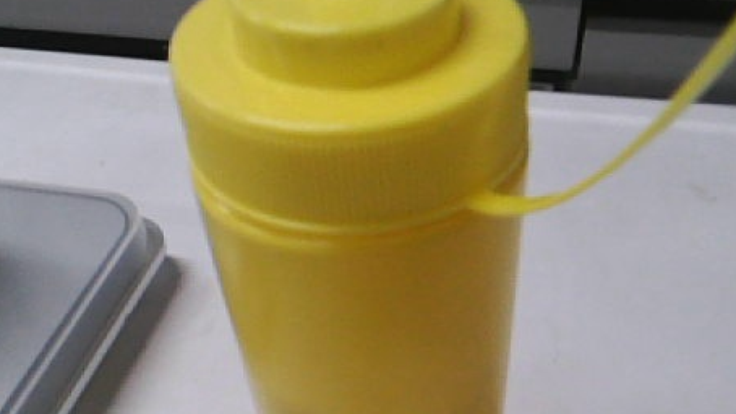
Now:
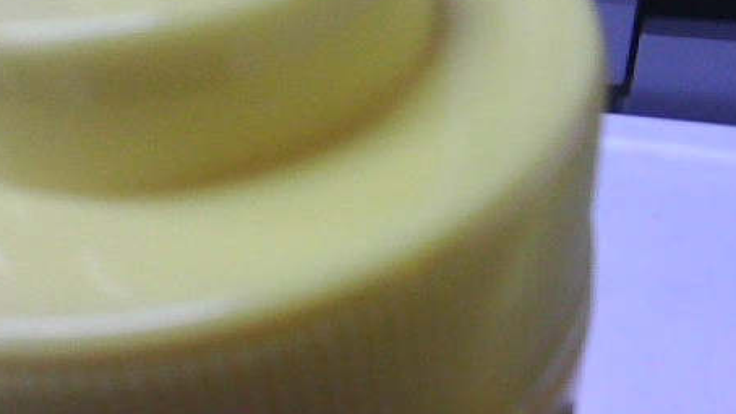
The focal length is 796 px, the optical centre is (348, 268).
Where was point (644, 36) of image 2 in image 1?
[587, 31]
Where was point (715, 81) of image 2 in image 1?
[643, 66]
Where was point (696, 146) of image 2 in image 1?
[630, 117]
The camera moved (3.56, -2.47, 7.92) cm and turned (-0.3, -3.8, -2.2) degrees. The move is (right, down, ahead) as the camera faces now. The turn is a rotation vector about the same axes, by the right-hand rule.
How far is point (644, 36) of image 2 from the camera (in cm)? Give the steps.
Match in image 1: (587, 31)
Lens distortion: small
Without the rotation = (587, 31) rotated by (0.3, 3.8, 2.2) degrees = (656, 32)
Shift in x = 656 − 644 = 12 px
Pixels from centre = 656 − 348 = 308 px
Depth = (focal length × move right − pixels from centre × move ahead) / shift = (796 × 3.56 − 308 × 7.92) / 12 = (2833.76 − 2439.36) / 12 = 394.4 / 12 = 32.9 cm
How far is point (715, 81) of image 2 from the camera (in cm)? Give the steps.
Match in image 1: (643, 66)
Lens distortion: small
Without the rotation = (643, 66) rotated by (0.3, 3.8, 2.2) degrees = (713, 69)
Shift in y = 69 − 81 = -12 px
Pixels from centre = 69 − 268 = -199 px
Depth = (focal length × move down − pixels from centre × move ahead) / shift = (796 × (-2.47) − (-199) × 7.92) / (-12) = (-1966.12 − (-1576.08)) / (-12) = -390.04 / (-12) = 32.5 cm
